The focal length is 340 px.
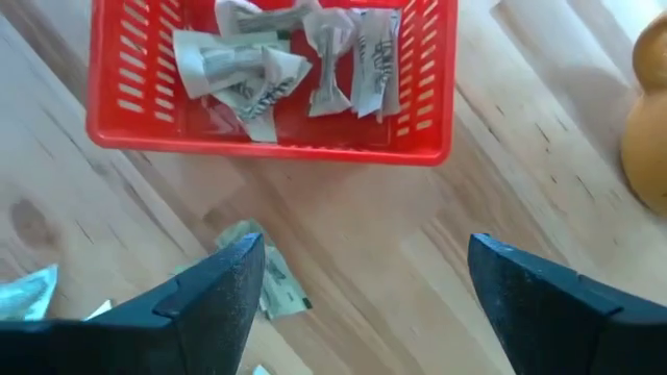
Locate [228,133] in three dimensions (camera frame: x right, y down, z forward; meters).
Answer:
(-0.063, -0.031, 0.193)

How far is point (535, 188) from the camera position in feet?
0.681

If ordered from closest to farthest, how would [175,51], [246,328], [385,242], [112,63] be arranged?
1. [246,328]
2. [112,63]
3. [175,51]
4. [385,242]

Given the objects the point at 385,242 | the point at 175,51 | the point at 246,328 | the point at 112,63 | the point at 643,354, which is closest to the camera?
the point at 643,354

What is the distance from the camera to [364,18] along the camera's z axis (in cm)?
19.0

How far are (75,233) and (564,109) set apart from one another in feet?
0.985

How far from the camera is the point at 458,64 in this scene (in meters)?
0.204

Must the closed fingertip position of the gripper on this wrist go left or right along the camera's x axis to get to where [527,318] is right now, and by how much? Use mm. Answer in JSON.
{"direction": "right", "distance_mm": 33}

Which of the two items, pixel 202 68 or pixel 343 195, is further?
pixel 343 195

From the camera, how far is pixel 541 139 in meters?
0.208

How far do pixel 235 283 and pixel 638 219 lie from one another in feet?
0.822

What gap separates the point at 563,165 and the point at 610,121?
1.62 inches

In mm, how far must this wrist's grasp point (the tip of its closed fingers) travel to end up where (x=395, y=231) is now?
97

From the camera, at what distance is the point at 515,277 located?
8.2 centimetres

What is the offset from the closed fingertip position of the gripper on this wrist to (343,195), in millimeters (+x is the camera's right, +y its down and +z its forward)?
(-8, -15, 92)

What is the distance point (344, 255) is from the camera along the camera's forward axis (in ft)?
0.661

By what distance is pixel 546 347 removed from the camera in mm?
72

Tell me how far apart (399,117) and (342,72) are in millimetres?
43

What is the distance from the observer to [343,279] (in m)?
0.202

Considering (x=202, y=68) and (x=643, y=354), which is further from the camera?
(x=202, y=68)

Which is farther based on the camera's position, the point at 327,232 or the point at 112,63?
the point at 327,232

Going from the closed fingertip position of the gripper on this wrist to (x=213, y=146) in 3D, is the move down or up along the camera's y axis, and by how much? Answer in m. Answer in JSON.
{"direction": "up", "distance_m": 0.036}

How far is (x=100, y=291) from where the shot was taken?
193 mm

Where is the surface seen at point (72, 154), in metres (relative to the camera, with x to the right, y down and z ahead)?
(-0.153, -0.019, 0.191)

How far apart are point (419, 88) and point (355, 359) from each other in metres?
0.160

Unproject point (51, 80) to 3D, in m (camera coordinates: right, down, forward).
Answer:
(-0.164, -0.061, 0.190)

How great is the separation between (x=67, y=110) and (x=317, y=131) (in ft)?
0.469
